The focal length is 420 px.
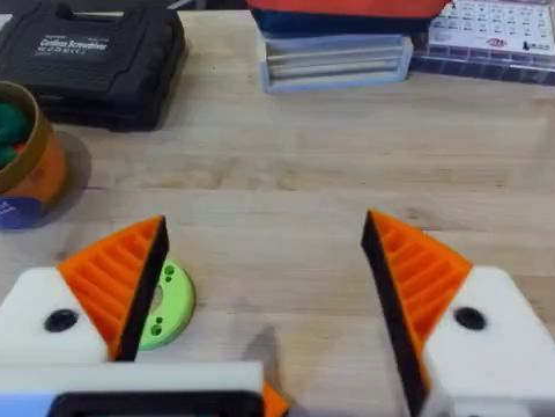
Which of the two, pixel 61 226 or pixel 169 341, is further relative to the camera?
pixel 61 226

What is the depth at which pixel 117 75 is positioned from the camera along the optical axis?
48.3 cm

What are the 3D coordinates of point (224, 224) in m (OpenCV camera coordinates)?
(-0.057, 0.017, 0.457)

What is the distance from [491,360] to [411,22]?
1.552 feet

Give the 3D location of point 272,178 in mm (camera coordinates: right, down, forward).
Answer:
(-6, -34, 483)

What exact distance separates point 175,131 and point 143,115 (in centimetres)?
4.2

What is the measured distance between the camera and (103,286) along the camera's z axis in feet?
0.450

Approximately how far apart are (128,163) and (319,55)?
26.4 centimetres

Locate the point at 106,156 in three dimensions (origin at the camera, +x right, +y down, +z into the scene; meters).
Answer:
(-0.206, -0.062, 0.503)

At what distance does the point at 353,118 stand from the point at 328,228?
153 mm

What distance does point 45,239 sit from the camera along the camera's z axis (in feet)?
1.484

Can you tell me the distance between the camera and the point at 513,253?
0.435 meters

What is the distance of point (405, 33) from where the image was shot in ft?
1.664

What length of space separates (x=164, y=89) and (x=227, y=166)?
0.135m

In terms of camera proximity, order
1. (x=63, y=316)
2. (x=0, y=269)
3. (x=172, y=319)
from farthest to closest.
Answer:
1. (x=0, y=269)
2. (x=172, y=319)
3. (x=63, y=316)

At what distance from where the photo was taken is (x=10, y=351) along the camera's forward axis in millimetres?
105

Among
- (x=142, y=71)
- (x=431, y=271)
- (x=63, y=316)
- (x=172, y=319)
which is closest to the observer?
(x=63, y=316)

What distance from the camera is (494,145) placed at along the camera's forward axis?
49.7 centimetres

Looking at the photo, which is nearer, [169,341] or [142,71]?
[169,341]

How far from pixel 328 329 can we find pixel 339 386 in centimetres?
5.0

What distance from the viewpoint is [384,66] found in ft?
1.745

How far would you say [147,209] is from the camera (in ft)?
1.533

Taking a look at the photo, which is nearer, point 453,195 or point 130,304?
point 130,304
